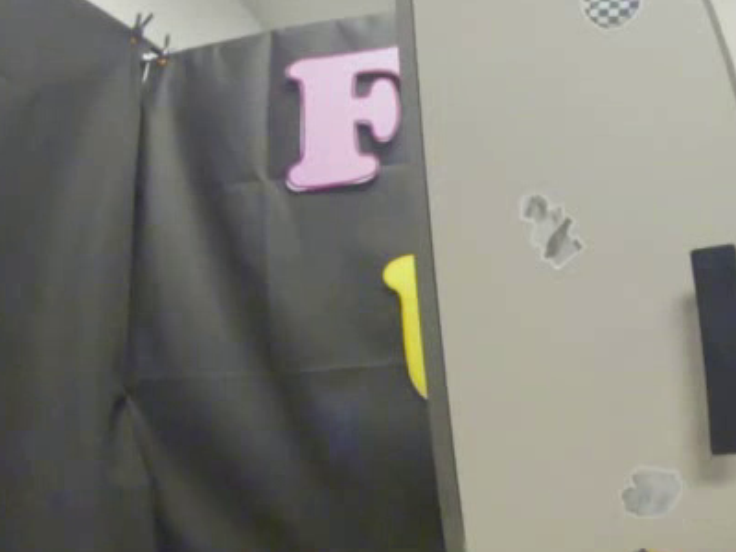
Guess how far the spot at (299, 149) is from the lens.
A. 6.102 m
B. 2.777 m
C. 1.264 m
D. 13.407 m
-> C
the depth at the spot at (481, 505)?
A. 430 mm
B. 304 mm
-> A
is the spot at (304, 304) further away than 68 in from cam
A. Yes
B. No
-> B
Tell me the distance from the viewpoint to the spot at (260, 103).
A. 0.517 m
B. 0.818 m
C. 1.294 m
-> C
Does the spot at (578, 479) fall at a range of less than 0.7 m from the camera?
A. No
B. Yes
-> B
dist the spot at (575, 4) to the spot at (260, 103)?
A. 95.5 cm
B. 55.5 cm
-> A
